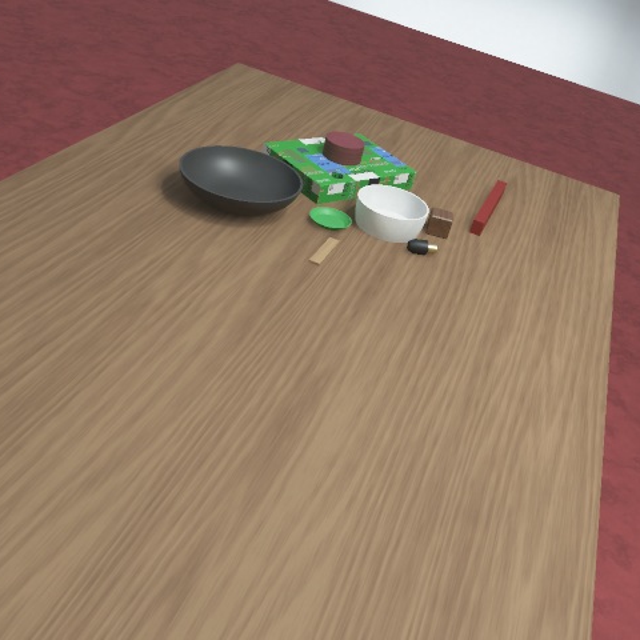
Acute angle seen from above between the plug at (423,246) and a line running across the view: 7°
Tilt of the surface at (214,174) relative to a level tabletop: 36°
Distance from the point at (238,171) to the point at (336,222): 13.9 centimetres
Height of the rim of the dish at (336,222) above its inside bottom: 0.6 centimetres
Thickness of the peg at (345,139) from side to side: 5.2 centimetres
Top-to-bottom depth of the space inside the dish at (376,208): 3.1 centimetres
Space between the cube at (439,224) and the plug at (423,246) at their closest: 4.4 centimetres
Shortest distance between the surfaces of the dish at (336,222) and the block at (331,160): 2.1 centimetres
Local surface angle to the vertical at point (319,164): 89°
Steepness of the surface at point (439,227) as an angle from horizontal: 90°
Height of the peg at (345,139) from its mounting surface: 2.5 centimetres
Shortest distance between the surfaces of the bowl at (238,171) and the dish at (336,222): 2.5 centimetres
